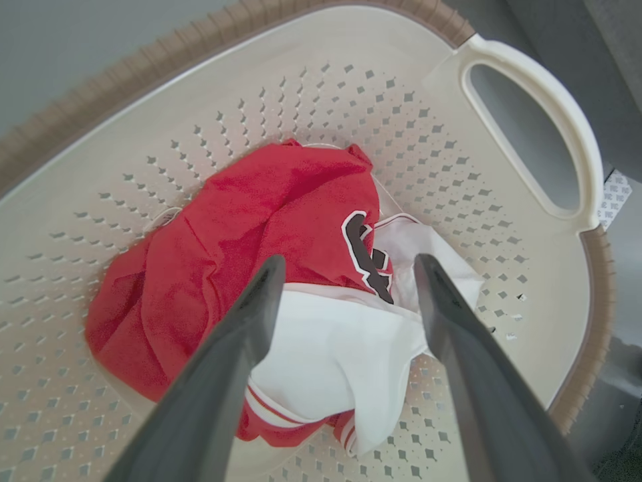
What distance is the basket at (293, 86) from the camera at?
156 mm from the camera.

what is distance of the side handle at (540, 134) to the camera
I'd estimate 331 mm.

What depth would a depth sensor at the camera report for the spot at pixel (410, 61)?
Its depth is about 138 mm.

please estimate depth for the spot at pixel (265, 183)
The camera is 194 mm from the spot at pixel (265, 183).

